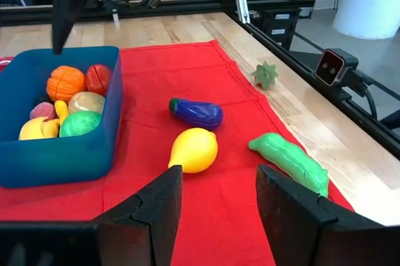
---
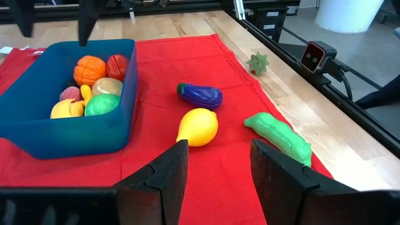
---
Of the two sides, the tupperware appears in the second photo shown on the left.
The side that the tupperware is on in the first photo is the left.
